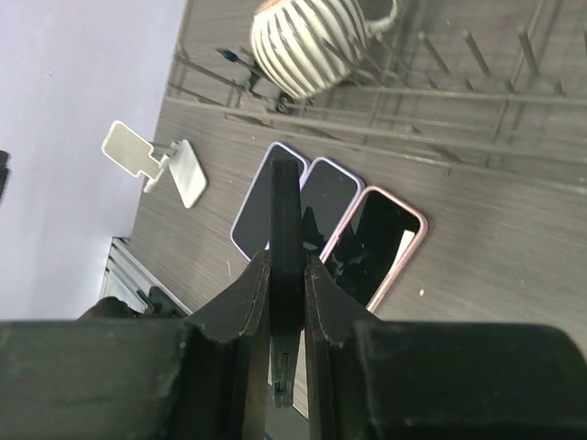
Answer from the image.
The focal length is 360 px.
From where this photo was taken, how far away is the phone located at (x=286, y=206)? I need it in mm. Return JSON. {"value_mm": 137}
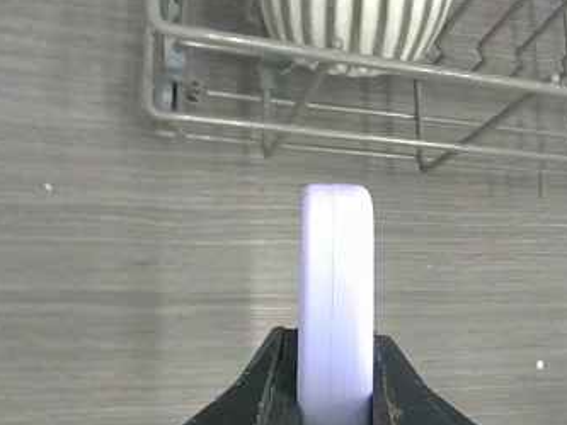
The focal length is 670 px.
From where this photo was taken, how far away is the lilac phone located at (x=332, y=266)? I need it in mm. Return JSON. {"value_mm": 113}
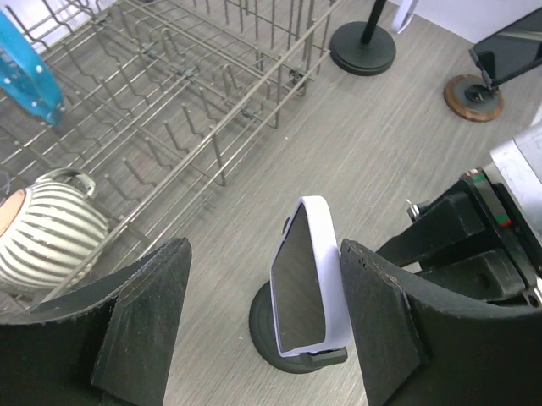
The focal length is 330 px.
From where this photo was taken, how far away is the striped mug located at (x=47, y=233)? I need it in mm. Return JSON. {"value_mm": 279}
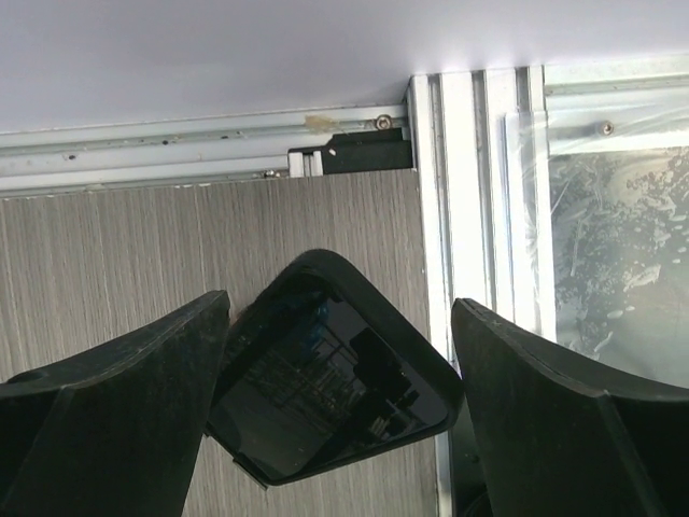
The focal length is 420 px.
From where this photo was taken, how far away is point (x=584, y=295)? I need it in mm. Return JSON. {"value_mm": 287}
